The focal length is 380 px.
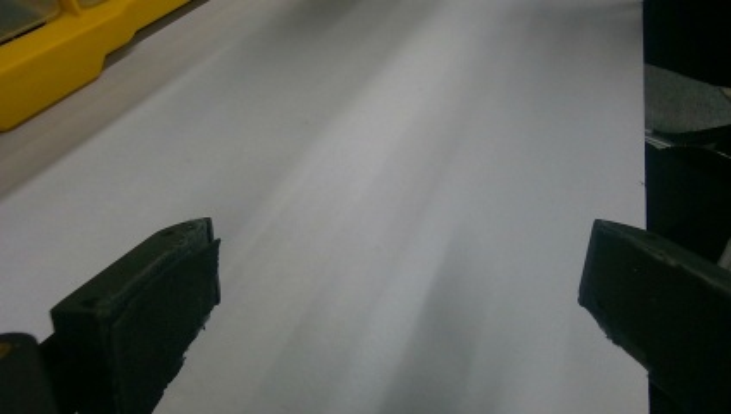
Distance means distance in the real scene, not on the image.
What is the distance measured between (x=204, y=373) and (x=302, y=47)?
190 mm

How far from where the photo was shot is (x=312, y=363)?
12.9cm

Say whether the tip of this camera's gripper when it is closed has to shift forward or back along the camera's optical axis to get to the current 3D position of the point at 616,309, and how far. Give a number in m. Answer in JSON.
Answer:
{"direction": "back", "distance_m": 0.038}

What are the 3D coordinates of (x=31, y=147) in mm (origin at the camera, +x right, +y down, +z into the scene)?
(-150, -27, 167)

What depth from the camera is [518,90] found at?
0.763ft

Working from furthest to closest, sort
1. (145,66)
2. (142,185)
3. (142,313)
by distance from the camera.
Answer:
(145,66), (142,185), (142,313)

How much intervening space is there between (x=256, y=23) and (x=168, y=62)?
6.4cm

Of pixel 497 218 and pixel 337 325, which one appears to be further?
pixel 497 218

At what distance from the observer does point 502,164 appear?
0.194 metres

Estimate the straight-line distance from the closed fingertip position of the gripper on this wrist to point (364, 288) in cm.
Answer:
4.3

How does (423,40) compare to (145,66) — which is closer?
(145,66)

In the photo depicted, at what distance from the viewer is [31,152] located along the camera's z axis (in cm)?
16.6

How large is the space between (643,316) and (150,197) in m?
0.172

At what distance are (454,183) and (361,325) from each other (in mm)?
84

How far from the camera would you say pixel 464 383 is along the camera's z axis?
0.131m

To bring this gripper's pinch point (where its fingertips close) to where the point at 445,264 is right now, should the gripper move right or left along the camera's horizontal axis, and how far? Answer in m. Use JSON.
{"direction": "right", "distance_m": 0.024}

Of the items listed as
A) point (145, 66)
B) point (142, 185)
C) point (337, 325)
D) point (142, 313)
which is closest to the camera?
point (142, 313)

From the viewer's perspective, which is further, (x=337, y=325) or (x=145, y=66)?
(x=145, y=66)

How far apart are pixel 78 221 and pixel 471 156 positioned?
0.180 metres

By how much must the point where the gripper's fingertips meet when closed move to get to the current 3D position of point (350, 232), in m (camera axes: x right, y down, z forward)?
(-0.016, 0.003, 0.048)

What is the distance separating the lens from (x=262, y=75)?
21.4cm

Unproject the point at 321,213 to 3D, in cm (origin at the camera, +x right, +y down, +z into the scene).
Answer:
(-1.9, 0.2, 16.5)

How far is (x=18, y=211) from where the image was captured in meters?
0.149

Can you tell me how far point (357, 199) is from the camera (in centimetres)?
17.1

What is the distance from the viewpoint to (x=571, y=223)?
0.177 meters

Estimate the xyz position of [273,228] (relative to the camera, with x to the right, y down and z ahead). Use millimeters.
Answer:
(-39, 9, 158)

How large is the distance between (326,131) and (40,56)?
131mm
